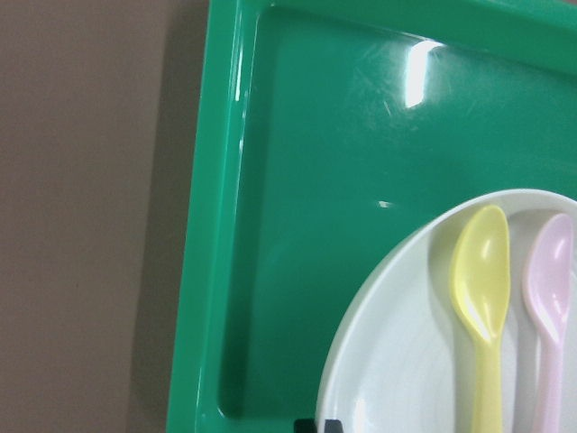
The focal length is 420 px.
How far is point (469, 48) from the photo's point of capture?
0.803 ft

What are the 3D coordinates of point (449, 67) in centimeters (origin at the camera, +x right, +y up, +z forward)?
(9.3, 8.7, 24.2)

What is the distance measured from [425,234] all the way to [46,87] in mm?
186

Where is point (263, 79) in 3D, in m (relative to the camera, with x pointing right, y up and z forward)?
(-0.013, 0.073, 0.219)

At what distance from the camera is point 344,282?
0.757 ft

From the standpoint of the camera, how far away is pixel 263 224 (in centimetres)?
22.0

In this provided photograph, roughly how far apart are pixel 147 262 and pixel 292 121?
10.5 cm

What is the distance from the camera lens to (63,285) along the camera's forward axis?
7.93 inches

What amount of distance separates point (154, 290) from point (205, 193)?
6.2 centimetres

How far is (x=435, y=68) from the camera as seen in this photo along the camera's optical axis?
0.240 metres

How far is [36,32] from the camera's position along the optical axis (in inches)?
7.74

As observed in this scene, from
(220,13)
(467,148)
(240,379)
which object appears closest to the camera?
(220,13)

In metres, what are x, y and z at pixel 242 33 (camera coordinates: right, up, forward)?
(-0.023, 0.093, 0.210)

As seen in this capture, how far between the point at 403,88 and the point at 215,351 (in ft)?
0.575

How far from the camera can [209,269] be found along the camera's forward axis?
187 millimetres

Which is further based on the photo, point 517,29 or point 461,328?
point 517,29

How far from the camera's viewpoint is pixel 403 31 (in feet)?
0.775

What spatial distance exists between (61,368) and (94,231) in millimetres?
68

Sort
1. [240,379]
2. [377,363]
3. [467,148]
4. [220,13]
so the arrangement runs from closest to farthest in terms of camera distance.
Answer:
[377,363] → [220,13] → [240,379] → [467,148]

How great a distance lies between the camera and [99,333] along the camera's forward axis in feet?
0.675

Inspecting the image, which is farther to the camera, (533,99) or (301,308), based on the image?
(533,99)

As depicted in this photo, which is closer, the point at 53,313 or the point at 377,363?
the point at 377,363

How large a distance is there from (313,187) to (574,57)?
17.8 cm
